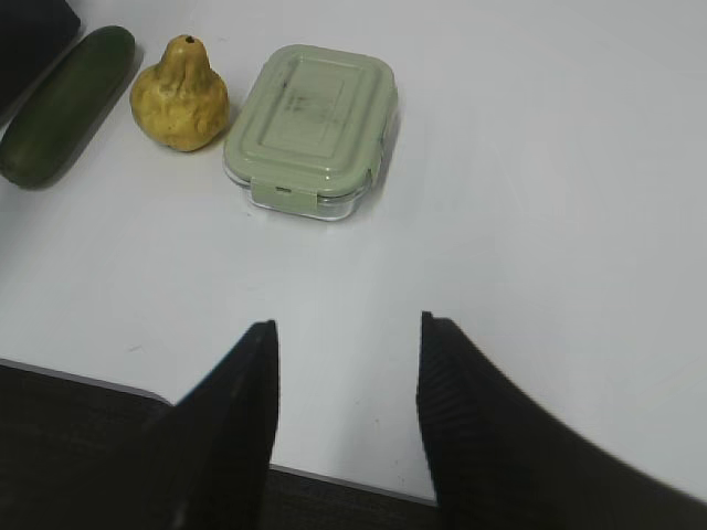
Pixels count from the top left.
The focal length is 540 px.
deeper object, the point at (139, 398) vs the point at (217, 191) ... The point at (217, 191).
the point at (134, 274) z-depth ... 380 millimetres.
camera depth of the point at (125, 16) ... 530 millimetres.
